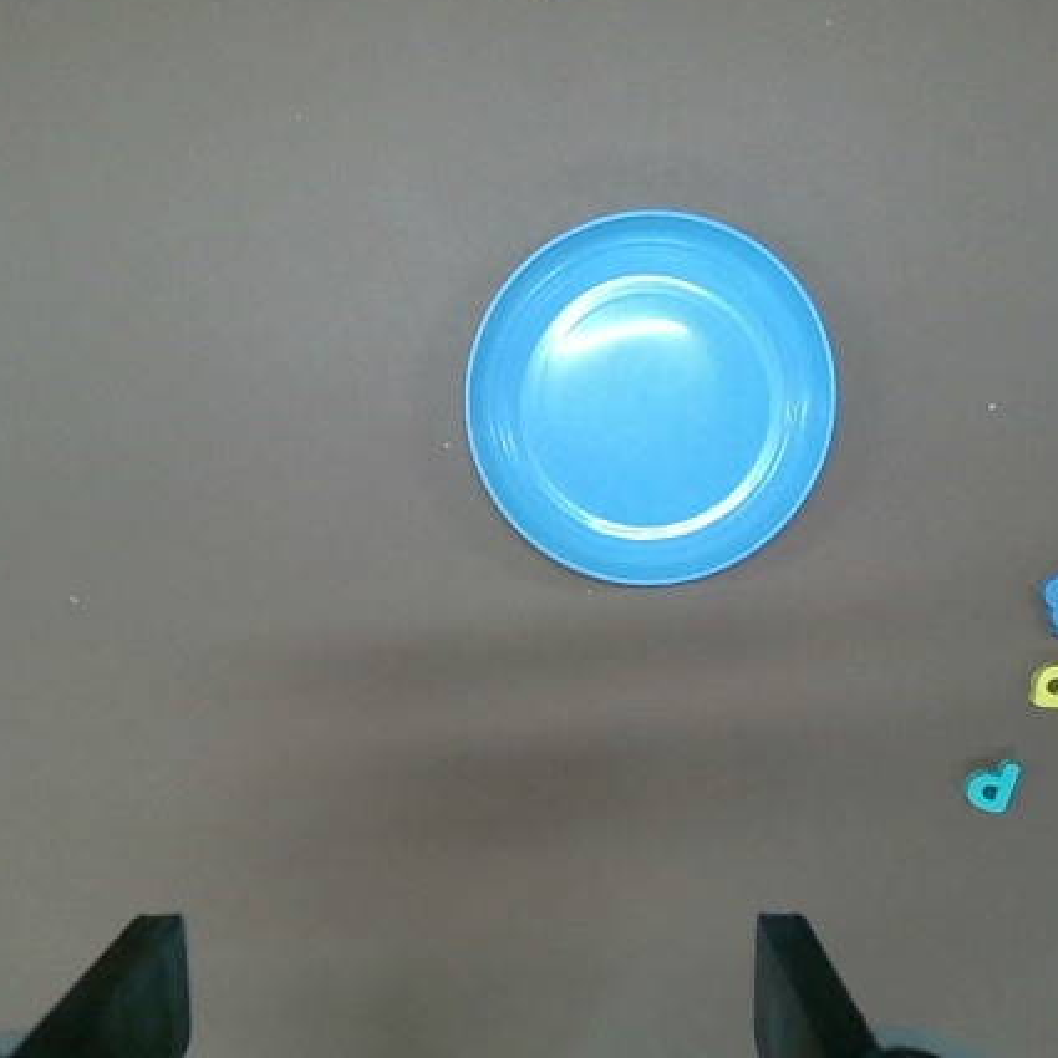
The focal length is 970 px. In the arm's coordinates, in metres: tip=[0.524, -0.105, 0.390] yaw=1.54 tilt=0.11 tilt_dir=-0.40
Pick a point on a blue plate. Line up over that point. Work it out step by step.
Blue plate: pixel (653, 394)
Going straight down, the gripper lands at: (543, 555)
Offset right in the image ≈ 0.061 m
Offset up in the image ≈ 0.086 m
Image right, in the arm's axes = (cos(yaw), sin(yaw)) = (cos(1.54), sin(1.54)) = (0.031, 1.000)
Image up, in the arm's axes = (-sin(yaw), cos(yaw)) = (-1.000, 0.031)
Move = offset right * image right + offset up * image up = 0.061 * (0.031, 1.000) + 0.086 * (-1.000, 0.031) = (-0.084, 0.064) m
Goal = tip + move = (0.524, -0.105) + (-0.084, 0.064) = (0.440, -0.041) m
Length of the move = sqrt((-0.084)^2 + 0.064^2) = 0.106 m
Lined up before moving (within 0.02 m)? 0.106 >= 0.02, so no
